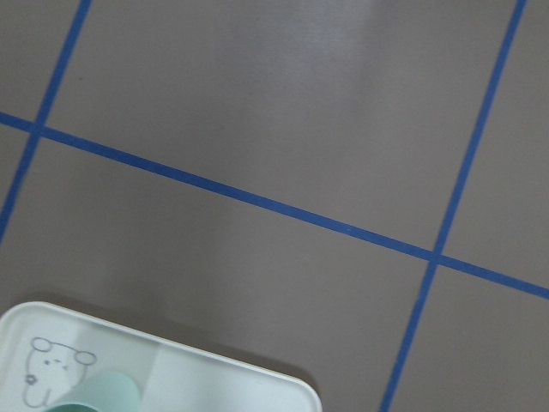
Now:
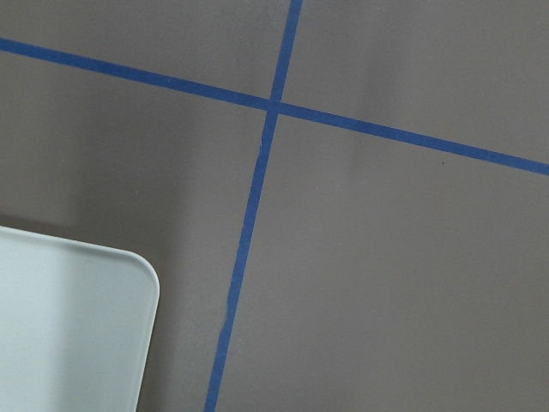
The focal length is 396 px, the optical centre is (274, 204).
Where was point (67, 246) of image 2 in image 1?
[145, 339]
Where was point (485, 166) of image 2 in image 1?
[525, 295]
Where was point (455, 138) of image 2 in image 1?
[500, 268]
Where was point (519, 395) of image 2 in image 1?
out of view
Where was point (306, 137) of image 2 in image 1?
[369, 257]
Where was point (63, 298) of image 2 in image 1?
[135, 387]
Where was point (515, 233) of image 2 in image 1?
[547, 357]
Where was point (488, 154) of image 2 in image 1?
[528, 285]
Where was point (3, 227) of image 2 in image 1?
[88, 316]
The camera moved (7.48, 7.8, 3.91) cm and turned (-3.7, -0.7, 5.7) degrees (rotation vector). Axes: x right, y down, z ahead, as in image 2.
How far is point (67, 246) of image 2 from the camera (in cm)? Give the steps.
Match in image 1: (145, 339)
Lens distortion: small
With the camera's turn undone = (145, 339) rotated by (3.7, 0.7, -5.7) degrees = (165, 322)
Disparity in x = 165 - 67 = 98 px
Pixels from centre = 165 - 274 = -109 px
Depth = (focal length * move right - pixels from centre * move ahead) / disparity = (396 * 7.48 - (-109) * 3.91) / 98 = (2962.08 - (-426.19)) / 98 = 3388.27 / 98 = 34.6 cm
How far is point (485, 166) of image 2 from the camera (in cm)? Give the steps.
Match in image 1: (525, 295)
Lens distortion: small
With the camera's turn undone = (525, 295) rotated by (3.7, 0.7, -5.7) degrees = (536, 244)
Disparity in y = 244 - 166 = 78 px
Pixels from centre = 244 - 204 = 40 px
Depth = (focal length * move down - pixels from centre * move ahead) / disparity = (396 * 7.8 - 40 * 3.91) / 78 = (3088.8 - 156.4) / 78 = 2932.4 / 78 = 37.6 cm
